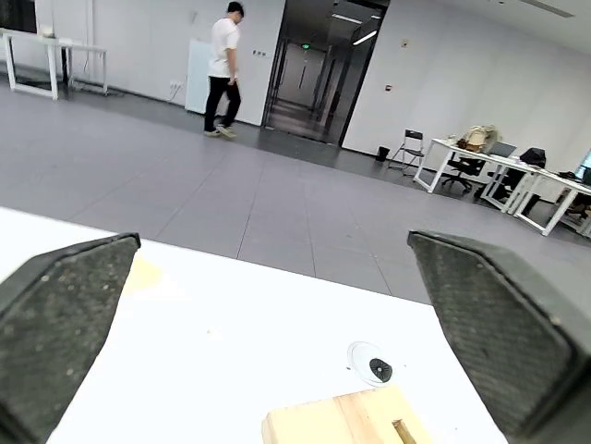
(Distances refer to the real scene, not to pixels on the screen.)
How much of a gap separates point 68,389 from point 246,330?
0.274m

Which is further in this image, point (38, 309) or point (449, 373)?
point (449, 373)

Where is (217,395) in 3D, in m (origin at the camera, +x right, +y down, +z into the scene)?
(-0.064, 0.151, 0.255)

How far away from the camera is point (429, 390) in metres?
0.319

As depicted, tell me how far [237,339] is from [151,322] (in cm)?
9.4

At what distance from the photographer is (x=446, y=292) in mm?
77

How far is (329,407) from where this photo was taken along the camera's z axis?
0.712 feet

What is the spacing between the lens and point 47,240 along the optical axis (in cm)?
37.2

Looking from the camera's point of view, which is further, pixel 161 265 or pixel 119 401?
pixel 161 265

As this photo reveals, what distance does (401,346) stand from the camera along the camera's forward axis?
1.208 feet

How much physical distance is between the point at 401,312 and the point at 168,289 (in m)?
0.337

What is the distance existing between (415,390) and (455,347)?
298 mm

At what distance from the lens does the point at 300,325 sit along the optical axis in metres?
0.355

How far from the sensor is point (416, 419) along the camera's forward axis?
0.232 m

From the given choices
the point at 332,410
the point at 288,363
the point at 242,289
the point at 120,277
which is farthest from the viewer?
the point at 242,289

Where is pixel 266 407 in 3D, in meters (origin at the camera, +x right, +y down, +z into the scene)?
(-0.020, 0.163, 0.258)

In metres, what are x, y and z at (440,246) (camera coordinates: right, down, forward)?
(0.043, 0.005, 0.079)

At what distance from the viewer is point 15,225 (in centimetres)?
38.0

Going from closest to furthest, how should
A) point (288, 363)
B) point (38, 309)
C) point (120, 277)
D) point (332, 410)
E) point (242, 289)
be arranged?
point (38, 309), point (120, 277), point (332, 410), point (288, 363), point (242, 289)

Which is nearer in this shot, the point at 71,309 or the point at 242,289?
the point at 71,309

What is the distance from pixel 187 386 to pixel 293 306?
16.2cm

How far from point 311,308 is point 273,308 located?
55 millimetres

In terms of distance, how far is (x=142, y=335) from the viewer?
28.8cm
